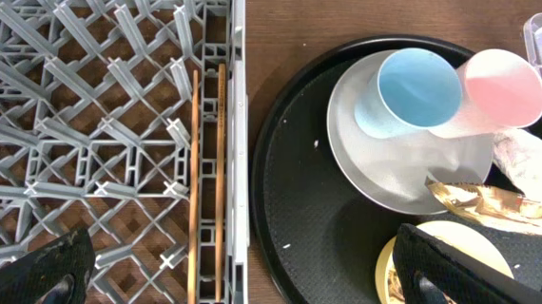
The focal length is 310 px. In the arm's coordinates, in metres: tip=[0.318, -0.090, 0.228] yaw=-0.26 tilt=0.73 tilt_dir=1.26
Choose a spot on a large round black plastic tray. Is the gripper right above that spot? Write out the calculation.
Large round black plastic tray: at (324, 231)
Going straight down, the gripper lands at: (235, 230)
Gap right in the image ≈ 0.096 m
Gap up in the image ≈ -0.002 m
Image right, in the arm's axes = (cos(yaw), sin(yaw)) = (cos(-0.26), sin(-0.26)) = (0.966, -0.257)
Image up, in the arm's axes = (-sin(yaw), cos(yaw)) = (0.257, 0.966)
Move = gap right × image right + gap up × image up = 0.096 × (0.966, -0.257) + (-0.002) × (0.257, 0.966) = (0.092, -0.027) m
New position = tip + move = (0.318, -0.090) + (0.092, -0.027) = (0.410, -0.117) m
Length of the move = √(0.092² + (-0.027)²) = 0.096 m
Lined up (within 0.02 m)? 0.096 ≥ 0.02, so no
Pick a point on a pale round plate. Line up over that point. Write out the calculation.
Pale round plate: at (385, 165)
Going straight down, the gripper lands at: (235, 230)
Gap right in the image ≈ 0.167 m
Gap up in the image ≈ 0.067 m
Image right, in the arm's axes = (cos(yaw), sin(yaw)) = (cos(-0.26), sin(-0.26)) = (0.966, -0.257)
Image up, in the arm's axes = (-sin(yaw), cos(yaw)) = (0.257, 0.966)
Move = gap right × image right + gap up × image up = 0.167 × (0.966, -0.257) + 0.067 × (0.257, 0.966) = (0.179, 0.022) m
New position = tip + move = (0.318, -0.090) + (0.179, 0.022) = (0.497, -0.068) m
Length of the move = √(0.179² + 0.022²) = 0.180 m
Already lined up (within 0.02 m)? 0.180 ≥ 0.02, so no
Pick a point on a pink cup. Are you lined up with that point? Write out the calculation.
Pink cup: at (504, 89)
Going straight down, the gripper lands at: (235, 230)
Gap right in the image ≈ 0.244 m
Gap up in the image ≈ 0.125 m
Image right, in the arm's axes = (cos(yaw), sin(yaw)) = (cos(-0.26), sin(-0.26)) = (0.966, -0.257)
Image up, in the arm's axes = (-sin(yaw), cos(yaw)) = (0.257, 0.966)
Move = gap right × image right + gap up × image up = 0.244 × (0.966, -0.257) + 0.125 × (0.257, 0.966) = (0.268, 0.058) m
New position = tip + move = (0.318, -0.090) + (0.268, 0.058) = (0.586, -0.032) m
Length of the move = √(0.268² + 0.058²) = 0.274 m
Lined up (within 0.02 m)? 0.274 ≥ 0.02, so no
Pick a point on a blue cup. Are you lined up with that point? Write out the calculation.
Blue cup: at (409, 101)
Going straight down, the gripper lands at: (235, 230)
Gap right in the image ≈ 0.168 m
Gap up in the image ≈ 0.121 m
Image right, in the arm's axes = (cos(yaw), sin(yaw)) = (cos(-0.26), sin(-0.26)) = (0.966, -0.257)
Image up, in the arm's axes = (-sin(yaw), cos(yaw)) = (0.257, 0.966)
Move = gap right × image right + gap up × image up = 0.168 × (0.966, -0.257) + 0.121 × (0.257, 0.966) = (0.193, 0.074) m
New position = tip + move = (0.318, -0.090) + (0.193, 0.074) = (0.511, -0.016) m
Length of the move = √(0.193² + 0.074²) = 0.207 m
Lined up (within 0.02 m)? 0.207 ≥ 0.02, so no
